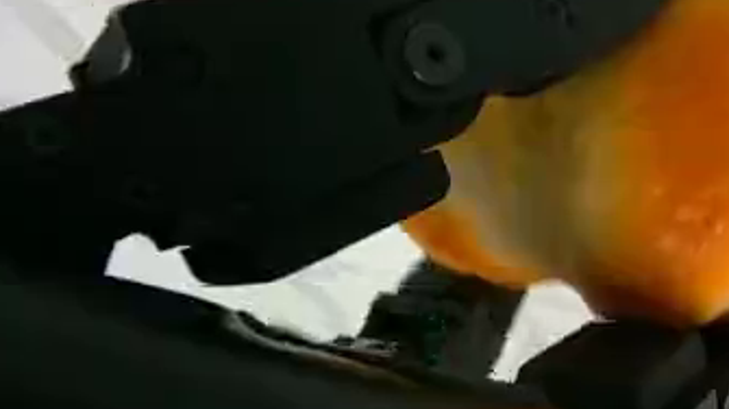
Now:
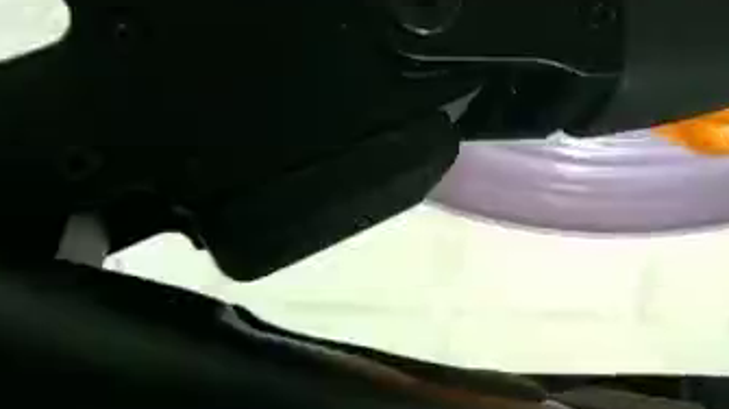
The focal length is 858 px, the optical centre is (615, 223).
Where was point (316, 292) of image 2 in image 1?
out of view
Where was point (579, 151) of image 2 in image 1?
out of view
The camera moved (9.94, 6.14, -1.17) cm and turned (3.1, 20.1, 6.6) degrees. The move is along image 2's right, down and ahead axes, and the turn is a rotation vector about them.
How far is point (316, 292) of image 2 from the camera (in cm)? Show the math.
Same point in image 1: out of view, so can't triangulate
Depth by eye ~ 37.4 cm
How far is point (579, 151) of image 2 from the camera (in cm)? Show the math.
Same point in image 1: out of view, so can't triangulate
Depth by eye ~ 27.3 cm
